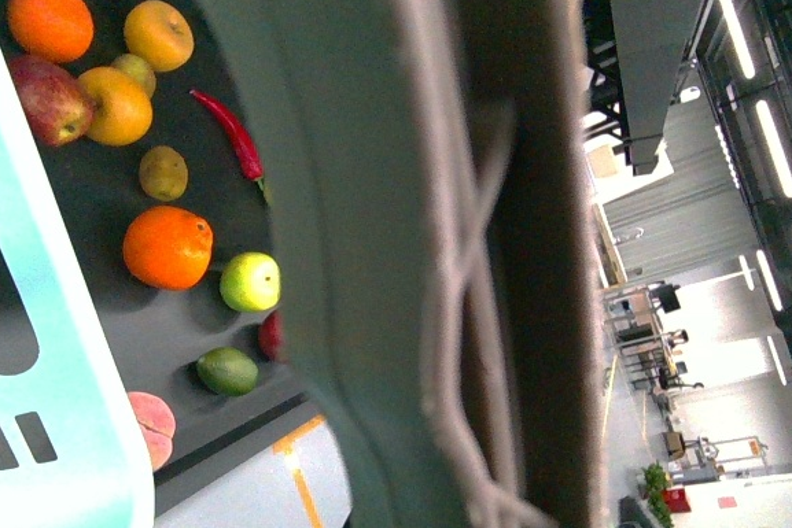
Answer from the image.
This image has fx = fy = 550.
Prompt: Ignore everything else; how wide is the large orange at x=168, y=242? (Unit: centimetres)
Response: 8.7 cm

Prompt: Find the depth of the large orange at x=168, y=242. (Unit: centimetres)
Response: 57.2 cm

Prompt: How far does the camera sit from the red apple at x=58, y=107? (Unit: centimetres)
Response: 50.6 cm

